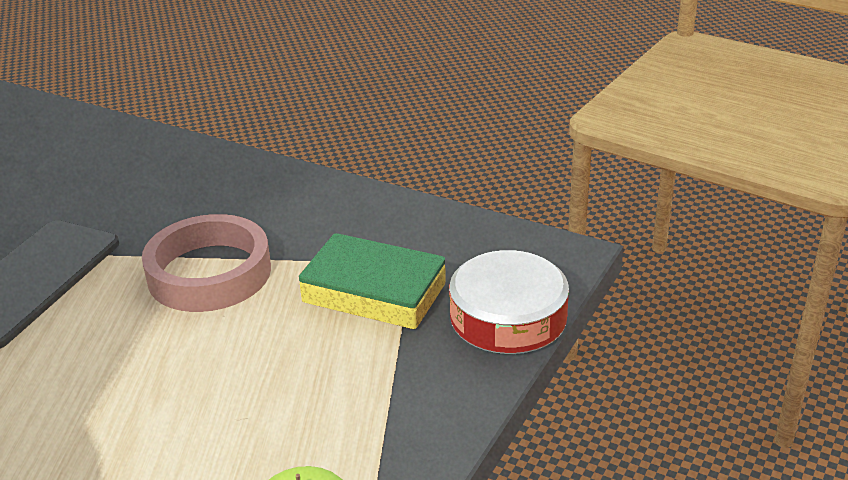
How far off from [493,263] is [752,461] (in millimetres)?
1015

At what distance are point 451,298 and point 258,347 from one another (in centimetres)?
14.2

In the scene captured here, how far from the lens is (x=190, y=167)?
95.6cm

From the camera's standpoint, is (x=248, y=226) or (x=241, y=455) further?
(x=248, y=226)

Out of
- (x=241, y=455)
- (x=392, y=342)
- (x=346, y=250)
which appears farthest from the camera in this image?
(x=346, y=250)

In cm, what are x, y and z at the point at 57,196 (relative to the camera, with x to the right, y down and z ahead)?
(-32.5, -3.9, 92.2)

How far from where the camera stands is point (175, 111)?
2620 mm

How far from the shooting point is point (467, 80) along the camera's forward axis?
106.78 inches

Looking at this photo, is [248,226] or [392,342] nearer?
[392,342]

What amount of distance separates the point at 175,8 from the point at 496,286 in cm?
267.3

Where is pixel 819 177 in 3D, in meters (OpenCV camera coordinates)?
(0.537, -0.085, 1.413)

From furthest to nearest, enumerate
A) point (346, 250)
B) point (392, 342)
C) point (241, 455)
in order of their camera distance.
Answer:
1. point (346, 250)
2. point (392, 342)
3. point (241, 455)

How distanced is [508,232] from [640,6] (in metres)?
2.395

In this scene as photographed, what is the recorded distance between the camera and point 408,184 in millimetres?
2301

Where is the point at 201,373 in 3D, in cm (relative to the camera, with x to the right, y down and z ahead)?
(-15.4, 9.3, 72.2)

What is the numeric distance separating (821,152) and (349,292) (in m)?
0.953

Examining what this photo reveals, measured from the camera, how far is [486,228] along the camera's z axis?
0.860m

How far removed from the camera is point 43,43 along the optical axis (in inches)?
117.73

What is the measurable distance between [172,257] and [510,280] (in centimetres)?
27.8

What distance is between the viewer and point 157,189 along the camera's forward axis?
0.926 meters

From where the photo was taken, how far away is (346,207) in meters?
0.892

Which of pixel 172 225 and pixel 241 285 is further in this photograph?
pixel 172 225

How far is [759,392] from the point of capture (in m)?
1.731
